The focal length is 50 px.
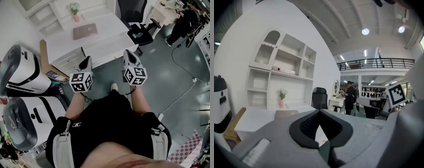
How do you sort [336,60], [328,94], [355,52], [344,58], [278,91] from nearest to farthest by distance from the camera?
[278,91], [328,94], [355,52], [344,58], [336,60]

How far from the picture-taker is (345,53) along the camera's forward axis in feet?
15.116

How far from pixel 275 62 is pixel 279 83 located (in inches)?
14.05

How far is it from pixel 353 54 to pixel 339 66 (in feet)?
6.498

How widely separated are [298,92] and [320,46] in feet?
4.930

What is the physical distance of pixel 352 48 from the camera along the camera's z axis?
3790 millimetres

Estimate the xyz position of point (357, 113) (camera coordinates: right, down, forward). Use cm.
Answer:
(226.9, 173.6, 240.4)

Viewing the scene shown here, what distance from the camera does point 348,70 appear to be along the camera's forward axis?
12.684 ft

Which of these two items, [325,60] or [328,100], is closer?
[325,60]

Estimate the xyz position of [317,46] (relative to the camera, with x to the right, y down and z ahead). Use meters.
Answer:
(-0.057, -1.129, 1.367)

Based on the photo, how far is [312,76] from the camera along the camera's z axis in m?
1.004

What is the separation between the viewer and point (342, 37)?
397.8 centimetres

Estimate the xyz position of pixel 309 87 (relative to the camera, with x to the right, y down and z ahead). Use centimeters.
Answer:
(-19.9, 6.8, 105.9)

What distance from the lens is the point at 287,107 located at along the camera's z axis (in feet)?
2.385

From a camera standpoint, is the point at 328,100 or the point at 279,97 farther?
the point at 328,100

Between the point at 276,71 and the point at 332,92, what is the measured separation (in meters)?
1.924

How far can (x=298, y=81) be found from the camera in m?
1.036

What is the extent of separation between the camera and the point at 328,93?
1.843 m

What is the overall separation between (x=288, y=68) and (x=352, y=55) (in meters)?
5.980

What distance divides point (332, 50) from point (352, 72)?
310.3cm

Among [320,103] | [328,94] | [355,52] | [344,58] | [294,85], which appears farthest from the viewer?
[344,58]

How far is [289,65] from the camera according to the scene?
88.3 cm

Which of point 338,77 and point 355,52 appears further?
point 355,52
